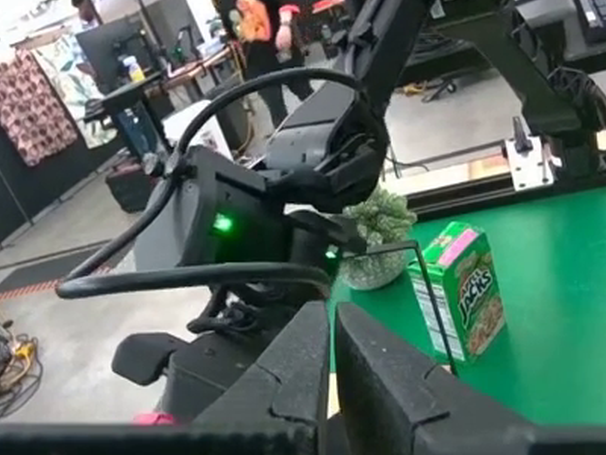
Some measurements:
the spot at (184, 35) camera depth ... 500.2 centimetres
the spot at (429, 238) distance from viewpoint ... 70.2 centimetres
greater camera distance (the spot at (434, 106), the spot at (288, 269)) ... the spot at (434, 106)
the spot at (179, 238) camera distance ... 25.2 centimetres
